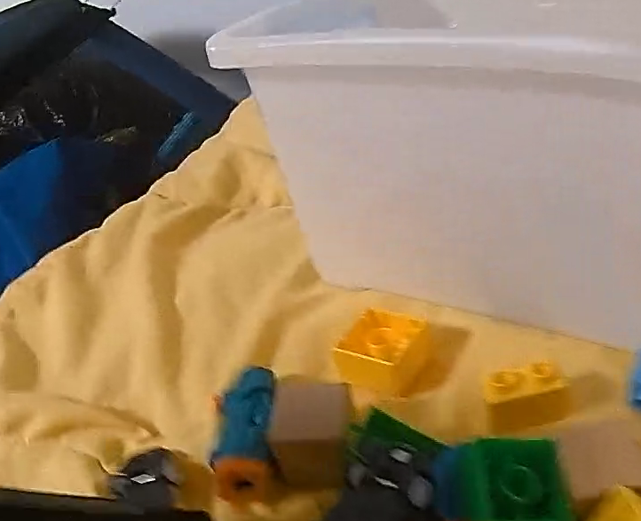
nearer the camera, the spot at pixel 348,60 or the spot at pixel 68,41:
The spot at pixel 348,60.
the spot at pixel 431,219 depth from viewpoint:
28.3 centimeters.
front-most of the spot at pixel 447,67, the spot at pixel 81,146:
The spot at pixel 447,67.
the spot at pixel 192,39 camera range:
106.6 centimeters.
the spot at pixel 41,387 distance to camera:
33.4 centimeters.
